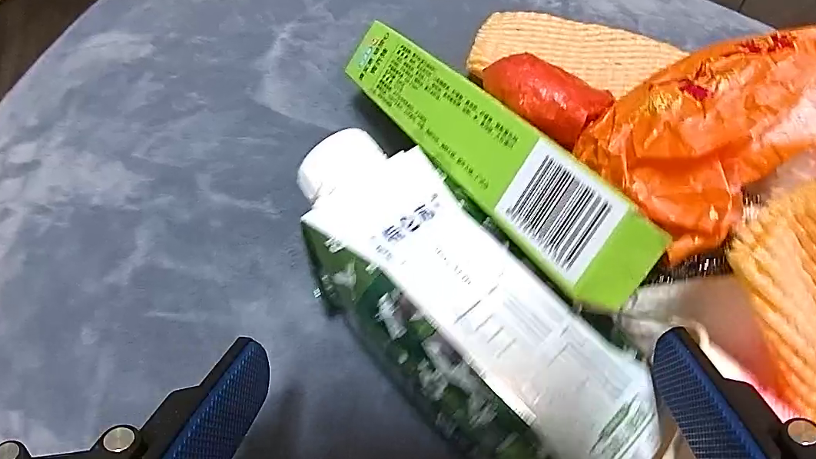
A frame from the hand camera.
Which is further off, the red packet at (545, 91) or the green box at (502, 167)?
the red packet

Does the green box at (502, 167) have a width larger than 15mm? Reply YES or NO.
YES

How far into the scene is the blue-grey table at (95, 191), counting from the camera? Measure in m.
approximately 0.175m

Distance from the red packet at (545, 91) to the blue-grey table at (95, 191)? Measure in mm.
approximately 207mm

